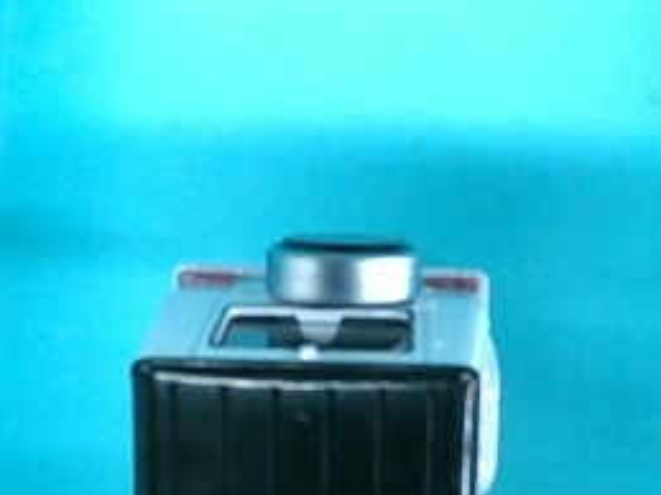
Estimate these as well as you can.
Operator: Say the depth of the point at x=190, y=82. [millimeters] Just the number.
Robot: 221
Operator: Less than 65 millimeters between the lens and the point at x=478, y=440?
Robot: nope
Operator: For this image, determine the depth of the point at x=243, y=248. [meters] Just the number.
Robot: 0.230
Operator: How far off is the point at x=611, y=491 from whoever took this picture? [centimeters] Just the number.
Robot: 24.2
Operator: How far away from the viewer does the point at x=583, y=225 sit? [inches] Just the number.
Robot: 8.9
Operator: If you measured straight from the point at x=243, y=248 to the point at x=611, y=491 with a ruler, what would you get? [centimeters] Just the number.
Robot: 10.9
